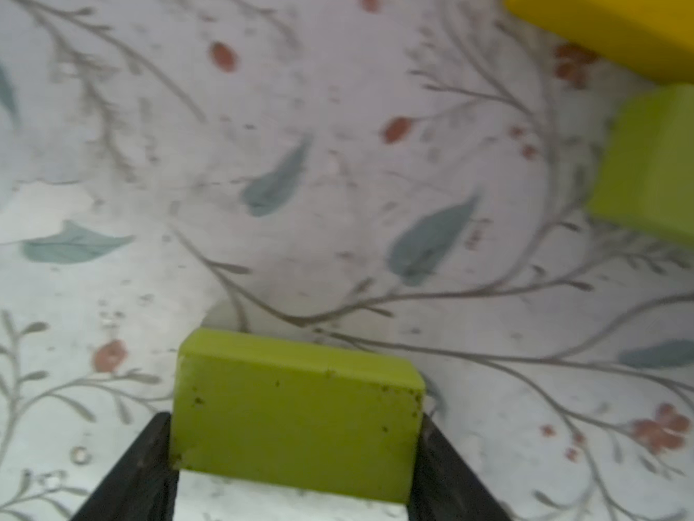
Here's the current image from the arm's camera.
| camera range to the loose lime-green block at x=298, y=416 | 8.6 centimeters. |
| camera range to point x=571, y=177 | 10.7 centimeters. |
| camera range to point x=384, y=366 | 9.4 centimeters. |
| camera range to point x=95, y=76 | 8.1 centimeters. |
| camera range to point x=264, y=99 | 9.0 centimeters. |
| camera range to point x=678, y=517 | 13.0 centimeters. |
